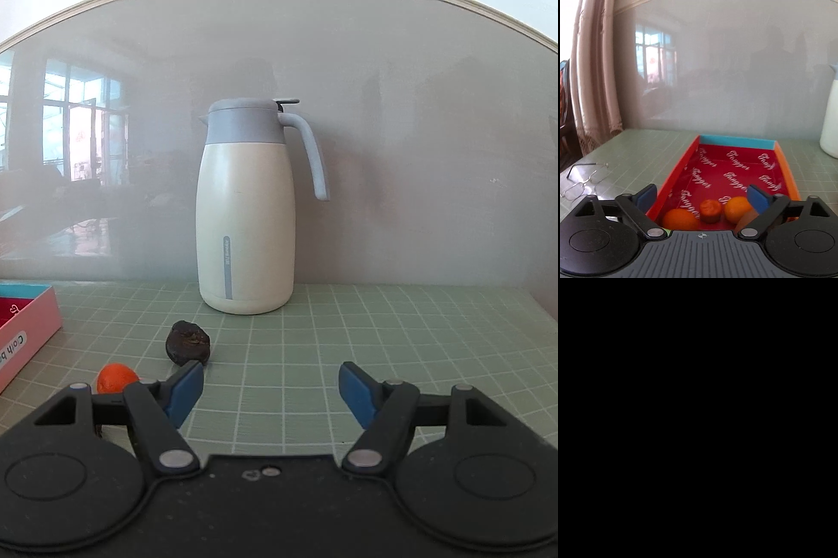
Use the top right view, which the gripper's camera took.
Q1. How far back from the lens is the red-brown fruit at column 710, row 210? Report lengths in cm.
A1. Around 19.4cm.

Q2. At what distance from the camera does the red-lined box at column 674, row 178 appear? Report lengths in cm.
A2. About 22.3cm.

Q3. Can you tell if the surface at column 829, row 203 is closer to the camera than the surface at column 828, row 142?
A3. Yes

Q4. Is it the case that the surface at column 624, row 168 is closer to the camera than the surface at column 824, row 111?
A4. Yes

